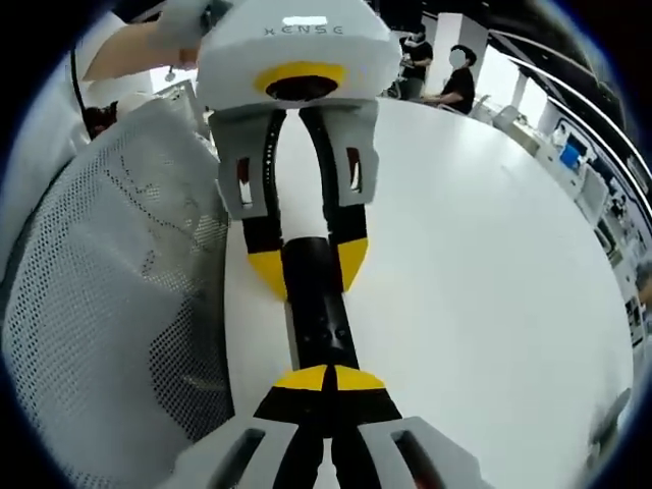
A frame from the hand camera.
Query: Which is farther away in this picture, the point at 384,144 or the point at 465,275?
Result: I think the point at 384,144.
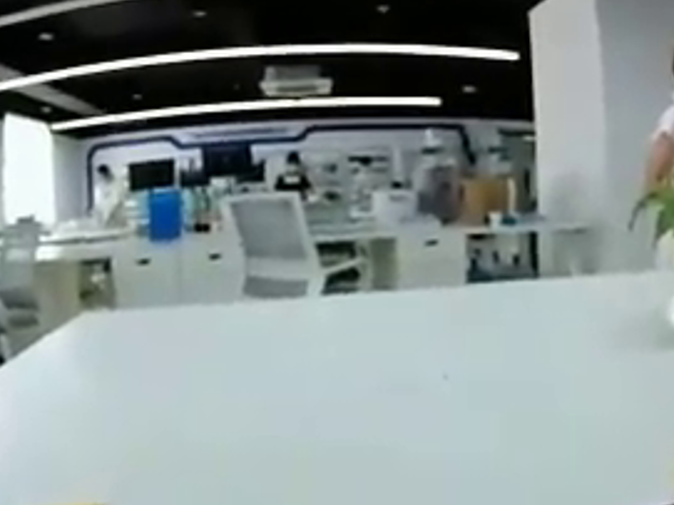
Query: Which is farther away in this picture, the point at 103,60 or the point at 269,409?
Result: I think the point at 103,60.
